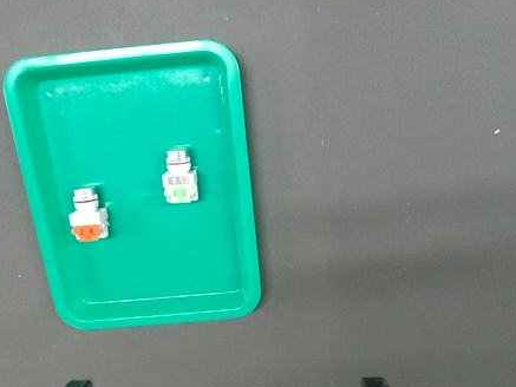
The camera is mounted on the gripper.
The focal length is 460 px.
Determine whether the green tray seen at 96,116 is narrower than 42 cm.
yes
